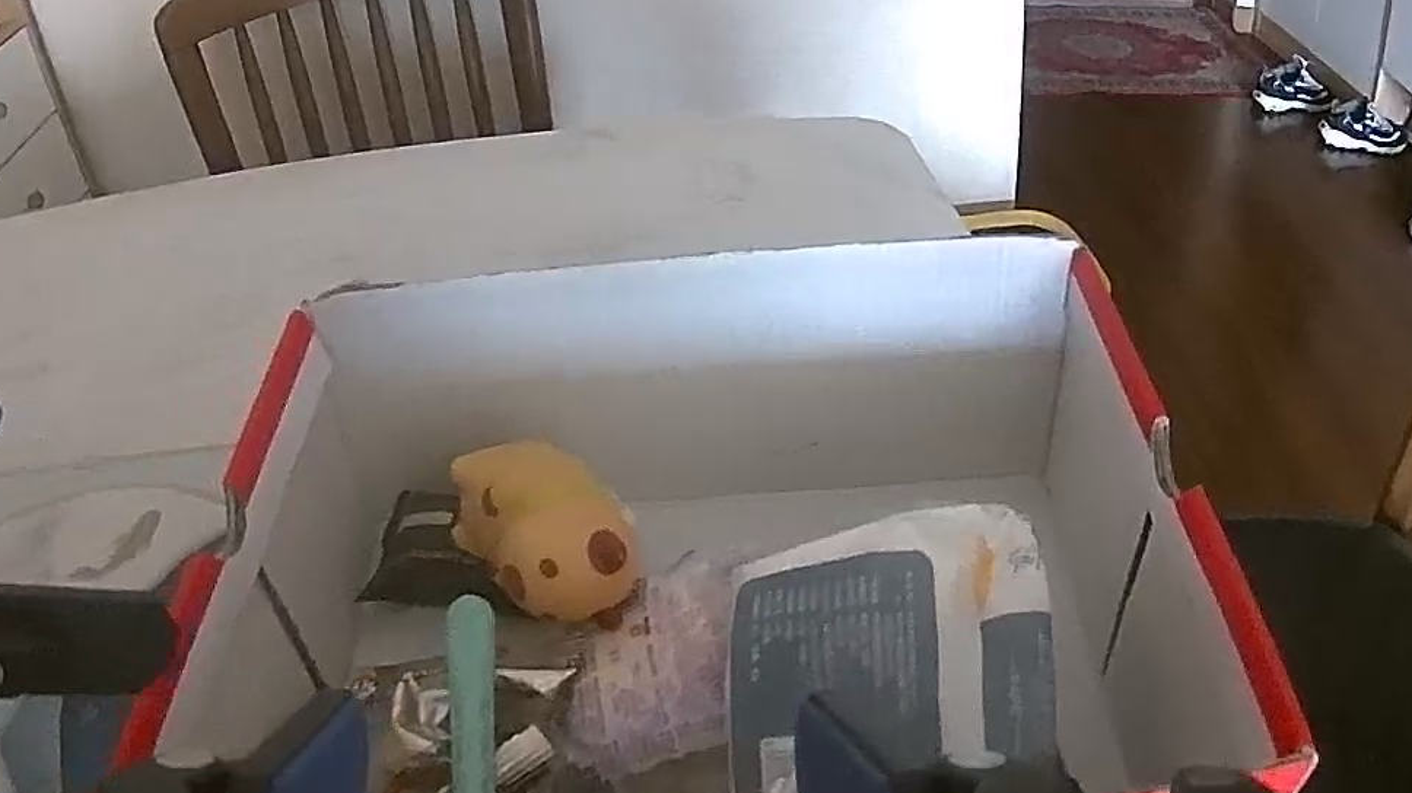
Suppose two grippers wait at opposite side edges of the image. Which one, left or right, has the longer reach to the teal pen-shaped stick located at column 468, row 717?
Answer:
Right.
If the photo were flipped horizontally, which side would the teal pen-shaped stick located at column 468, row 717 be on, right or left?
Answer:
Right.
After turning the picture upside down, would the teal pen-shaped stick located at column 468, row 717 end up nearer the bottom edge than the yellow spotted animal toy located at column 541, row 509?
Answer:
No.
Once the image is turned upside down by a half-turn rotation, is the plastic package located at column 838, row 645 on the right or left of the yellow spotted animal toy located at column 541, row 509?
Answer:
Left.
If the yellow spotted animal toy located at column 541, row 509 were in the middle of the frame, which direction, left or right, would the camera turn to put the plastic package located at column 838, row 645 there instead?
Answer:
Right.
